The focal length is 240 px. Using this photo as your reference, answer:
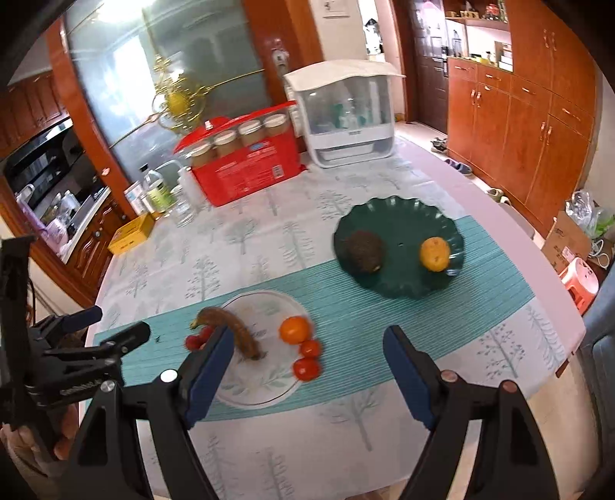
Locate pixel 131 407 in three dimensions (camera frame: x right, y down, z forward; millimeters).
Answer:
(-68, 55, 59)

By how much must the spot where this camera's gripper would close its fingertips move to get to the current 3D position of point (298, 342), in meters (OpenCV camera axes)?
(-0.015, 0.071, 0.182)

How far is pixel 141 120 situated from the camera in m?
0.525

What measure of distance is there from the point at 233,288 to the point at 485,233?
520mm

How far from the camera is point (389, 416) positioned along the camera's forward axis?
0.789 feet

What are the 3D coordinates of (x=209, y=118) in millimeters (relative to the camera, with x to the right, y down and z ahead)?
(-323, -477, 612)

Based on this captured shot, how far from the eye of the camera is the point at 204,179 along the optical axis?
0.542 metres

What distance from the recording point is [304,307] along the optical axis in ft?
1.221

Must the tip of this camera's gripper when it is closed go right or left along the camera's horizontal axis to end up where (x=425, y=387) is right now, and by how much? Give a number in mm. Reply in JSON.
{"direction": "right", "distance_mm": 42}

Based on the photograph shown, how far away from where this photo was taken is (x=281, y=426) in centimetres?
25.9

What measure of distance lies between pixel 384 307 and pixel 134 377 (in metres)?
0.491

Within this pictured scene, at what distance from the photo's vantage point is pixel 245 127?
49.9 cm

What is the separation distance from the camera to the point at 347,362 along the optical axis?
30.2 centimetres

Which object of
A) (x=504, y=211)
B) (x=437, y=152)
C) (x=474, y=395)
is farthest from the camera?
(x=437, y=152)

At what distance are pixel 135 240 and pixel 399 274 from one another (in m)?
0.767

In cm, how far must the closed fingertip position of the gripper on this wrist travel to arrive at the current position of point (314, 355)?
19.2

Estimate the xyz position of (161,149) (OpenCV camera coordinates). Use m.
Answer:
(-0.506, -0.398, 0.621)

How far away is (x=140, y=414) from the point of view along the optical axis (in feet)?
0.199

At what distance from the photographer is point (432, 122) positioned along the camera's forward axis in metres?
2.338

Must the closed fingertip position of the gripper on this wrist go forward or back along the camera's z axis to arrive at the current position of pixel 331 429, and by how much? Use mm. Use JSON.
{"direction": "forward", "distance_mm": 117}

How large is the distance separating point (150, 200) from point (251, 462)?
0.778 metres

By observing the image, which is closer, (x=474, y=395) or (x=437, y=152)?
(x=474, y=395)

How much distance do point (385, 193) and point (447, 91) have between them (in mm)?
2633

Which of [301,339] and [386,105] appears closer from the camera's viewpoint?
[301,339]

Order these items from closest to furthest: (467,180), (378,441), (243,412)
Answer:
(378,441) < (243,412) < (467,180)

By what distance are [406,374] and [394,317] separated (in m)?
0.257
